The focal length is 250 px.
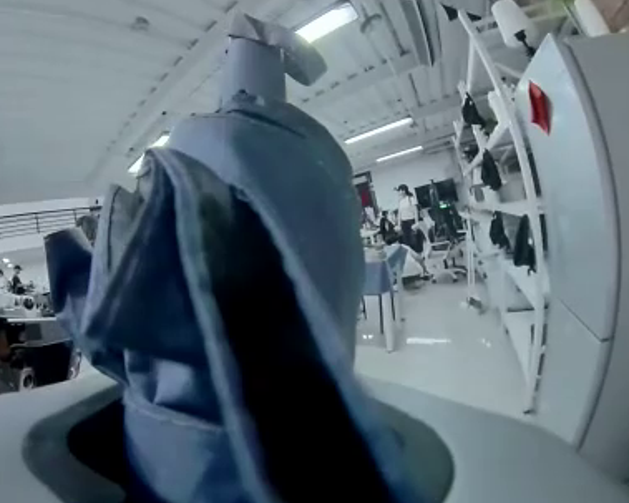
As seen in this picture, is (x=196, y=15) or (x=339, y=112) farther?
(x=339, y=112)

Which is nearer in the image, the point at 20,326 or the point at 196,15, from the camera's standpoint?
the point at 20,326

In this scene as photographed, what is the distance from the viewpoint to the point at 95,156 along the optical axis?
2546mm

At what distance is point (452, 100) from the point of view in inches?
159.54

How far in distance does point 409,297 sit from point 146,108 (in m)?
3.84

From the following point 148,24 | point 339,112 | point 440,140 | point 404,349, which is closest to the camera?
point 148,24

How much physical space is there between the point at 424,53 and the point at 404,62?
1.556 ft

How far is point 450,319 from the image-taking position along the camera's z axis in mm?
2444

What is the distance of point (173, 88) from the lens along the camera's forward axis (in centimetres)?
180.5

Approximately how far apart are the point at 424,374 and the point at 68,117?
3.97m

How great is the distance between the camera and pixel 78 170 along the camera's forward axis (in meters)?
2.64

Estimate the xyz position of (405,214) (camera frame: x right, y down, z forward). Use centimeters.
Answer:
(176.5, -68.5, 494.1)

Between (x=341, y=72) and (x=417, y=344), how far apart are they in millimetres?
3025

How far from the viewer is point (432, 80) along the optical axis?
11.111ft

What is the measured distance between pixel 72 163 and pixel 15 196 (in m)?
1.28

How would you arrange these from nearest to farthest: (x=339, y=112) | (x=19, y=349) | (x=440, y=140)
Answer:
(x=19, y=349), (x=339, y=112), (x=440, y=140)

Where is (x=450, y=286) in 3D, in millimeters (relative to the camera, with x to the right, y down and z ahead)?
(1832, 453, 3370)

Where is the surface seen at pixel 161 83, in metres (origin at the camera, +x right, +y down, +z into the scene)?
(-1.370, -1.672, 1.844)

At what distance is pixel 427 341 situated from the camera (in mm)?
2143

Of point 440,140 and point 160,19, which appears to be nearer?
point 160,19

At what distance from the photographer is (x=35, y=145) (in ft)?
5.36

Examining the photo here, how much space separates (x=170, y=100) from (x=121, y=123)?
2.836 ft

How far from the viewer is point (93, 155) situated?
248.5 centimetres
